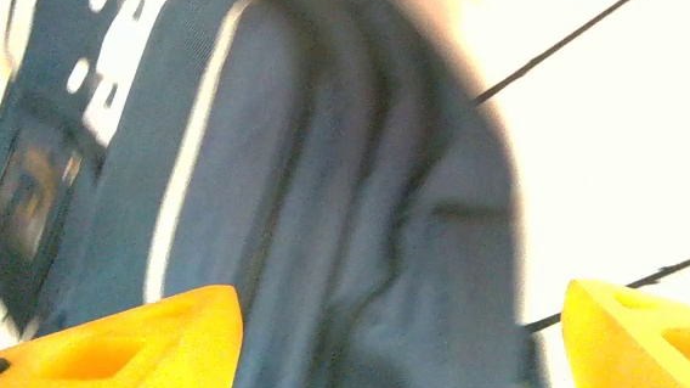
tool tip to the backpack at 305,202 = 10.6 cm.
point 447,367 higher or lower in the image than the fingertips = Lower.
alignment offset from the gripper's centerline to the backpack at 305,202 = Left by 3.6 cm, down by 3.9 cm.
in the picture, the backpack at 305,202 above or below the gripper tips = Above.
